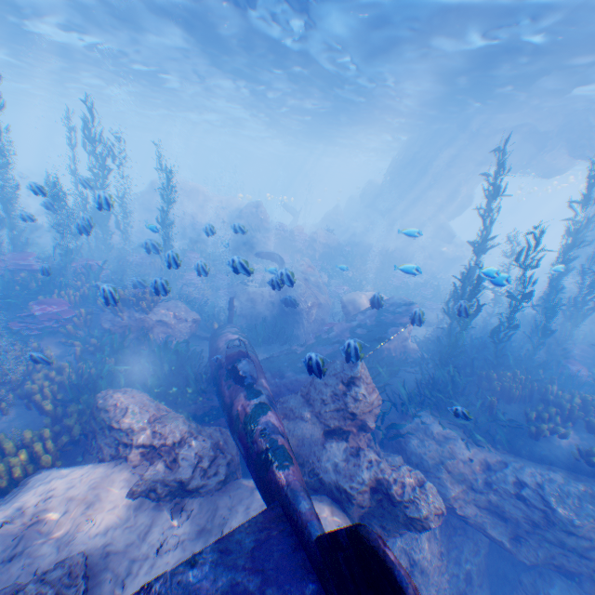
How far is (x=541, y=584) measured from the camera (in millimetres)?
7070

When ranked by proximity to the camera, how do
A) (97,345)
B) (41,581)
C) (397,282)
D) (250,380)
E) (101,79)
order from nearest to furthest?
(41,581), (250,380), (97,345), (397,282), (101,79)

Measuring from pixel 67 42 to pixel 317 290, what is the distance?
2252cm

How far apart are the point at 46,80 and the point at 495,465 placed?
44531mm

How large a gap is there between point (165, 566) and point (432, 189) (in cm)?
3146

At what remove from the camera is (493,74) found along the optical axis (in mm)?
15258

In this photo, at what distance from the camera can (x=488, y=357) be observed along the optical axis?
36.8ft

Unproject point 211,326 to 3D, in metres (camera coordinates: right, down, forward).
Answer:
(-3.63, 1.24, 12.57)

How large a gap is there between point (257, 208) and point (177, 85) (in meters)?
12.5

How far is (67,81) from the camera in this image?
28.2 m

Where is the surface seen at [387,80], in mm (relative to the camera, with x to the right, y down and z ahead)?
(5362, -12975, 17781)

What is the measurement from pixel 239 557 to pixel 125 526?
2.62 meters

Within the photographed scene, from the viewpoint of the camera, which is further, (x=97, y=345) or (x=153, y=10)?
(x=153, y=10)

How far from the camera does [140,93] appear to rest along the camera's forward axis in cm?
2886

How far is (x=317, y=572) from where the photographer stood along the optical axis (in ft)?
10.0

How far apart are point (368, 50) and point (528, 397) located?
16552mm

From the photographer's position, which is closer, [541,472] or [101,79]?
[541,472]

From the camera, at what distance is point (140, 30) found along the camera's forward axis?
15.8 metres

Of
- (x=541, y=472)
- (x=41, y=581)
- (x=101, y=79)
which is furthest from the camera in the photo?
(x=101, y=79)

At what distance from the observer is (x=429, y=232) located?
30.2 m

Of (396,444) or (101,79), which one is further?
(101,79)

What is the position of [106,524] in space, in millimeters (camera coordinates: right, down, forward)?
(-2932, 3489, 4566)

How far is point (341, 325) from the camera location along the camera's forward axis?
10.7m
